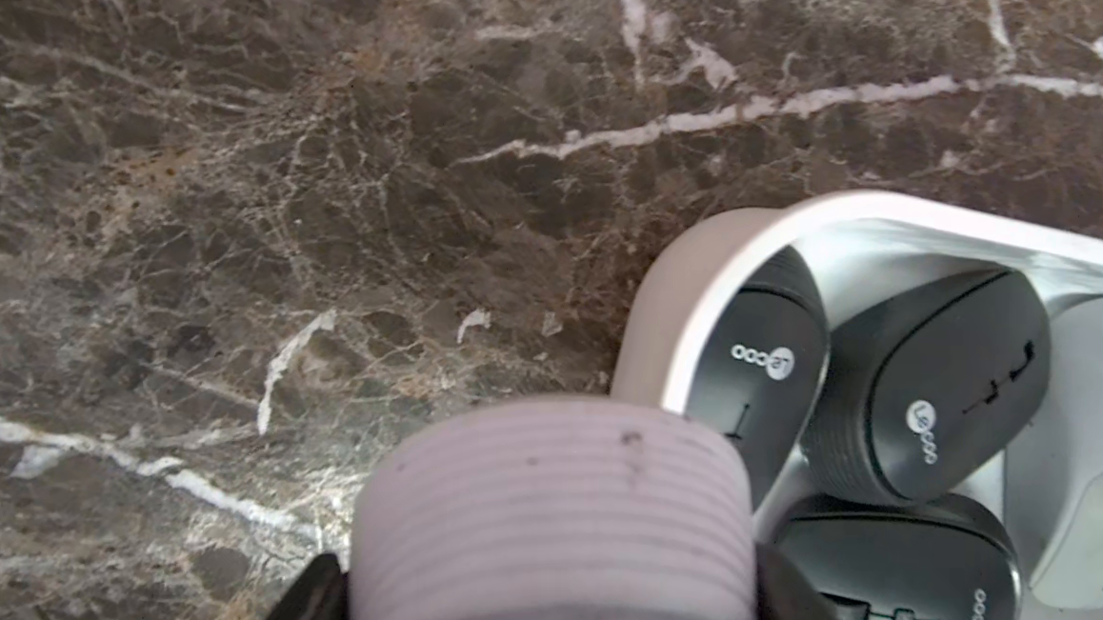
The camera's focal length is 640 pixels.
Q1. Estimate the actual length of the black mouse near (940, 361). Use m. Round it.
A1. 0.09

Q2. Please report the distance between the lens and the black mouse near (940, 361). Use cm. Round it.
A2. 20

